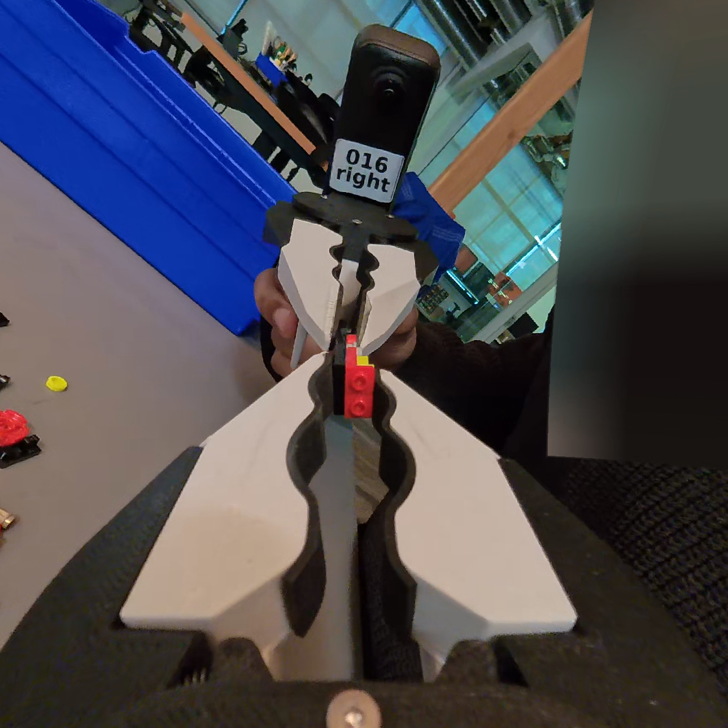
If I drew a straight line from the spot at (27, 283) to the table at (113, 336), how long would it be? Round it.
5 centimetres
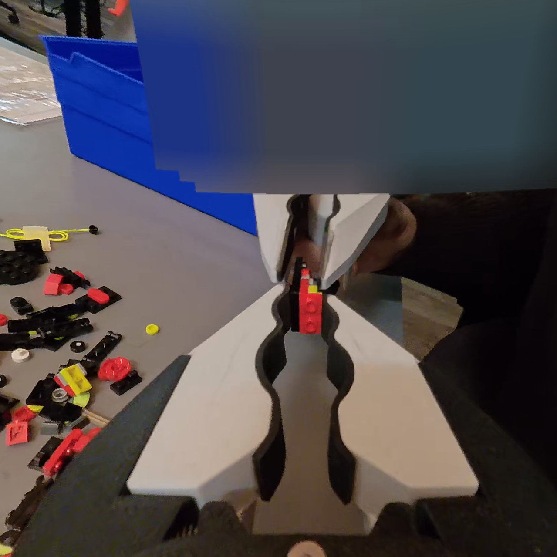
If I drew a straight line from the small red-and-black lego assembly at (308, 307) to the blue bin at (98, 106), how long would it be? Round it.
36 centimetres
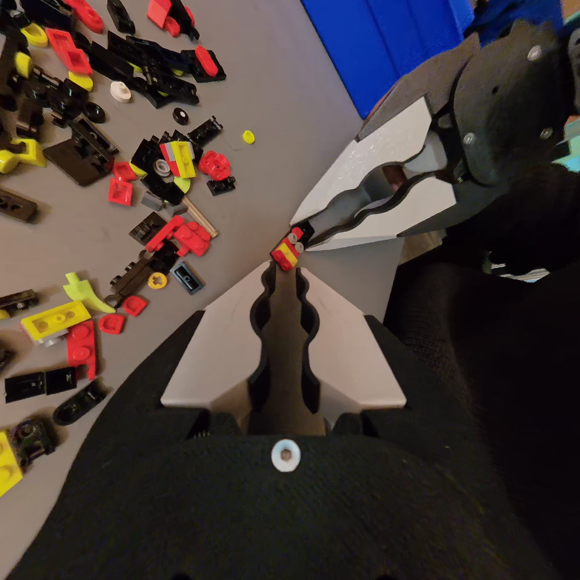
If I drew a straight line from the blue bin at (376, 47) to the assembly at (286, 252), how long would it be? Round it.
24 centimetres
